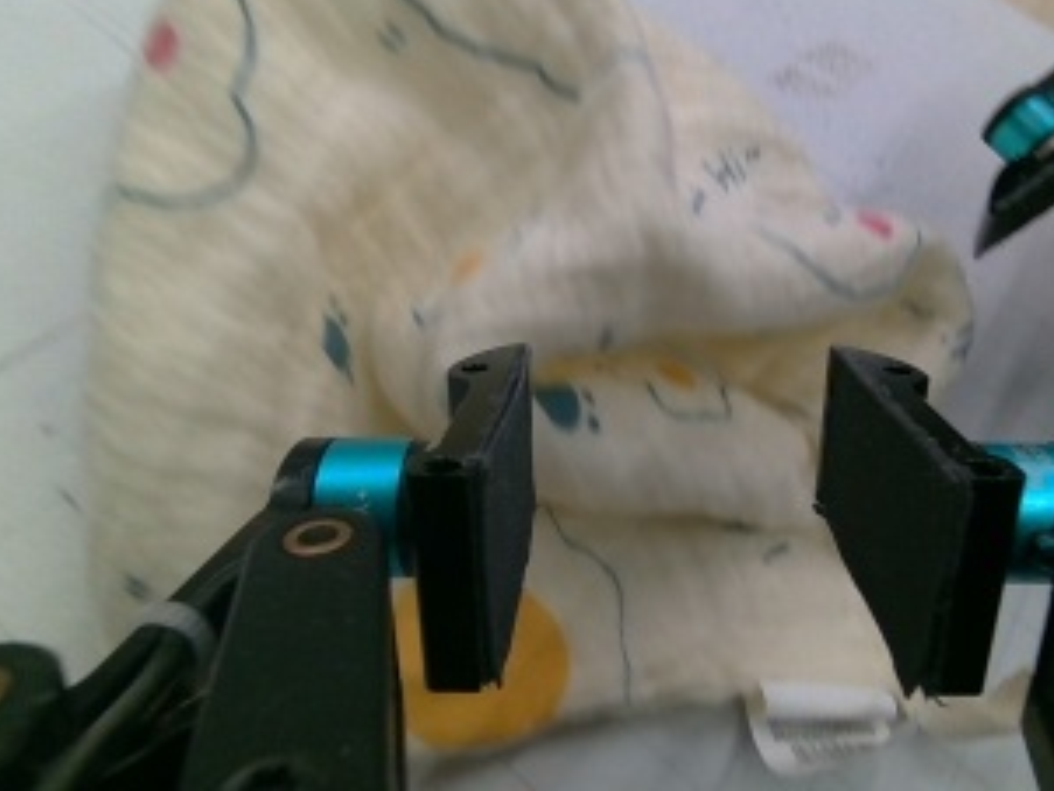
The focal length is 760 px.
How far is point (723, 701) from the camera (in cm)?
14.7
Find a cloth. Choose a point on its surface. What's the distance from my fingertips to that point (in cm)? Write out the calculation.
Where the fingertips would meet: pixel (670, 421), depth ≈ 11.4 cm
Cloth: pixel (565, 302), depth ≈ 12.2 cm
Forward = object depth - fingertip depth = 12.2 - 11.4 = 0.8 cm
Right of the fingertips ≈ -1.6 cm
Down from the fingertips ≈ -1.8 cm
Total distance = √(forward² + right² + down²) = √(0.8² + (-1.6)² + (-1.8)²) = 2.5 cm
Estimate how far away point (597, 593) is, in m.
0.149
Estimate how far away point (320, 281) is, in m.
0.135
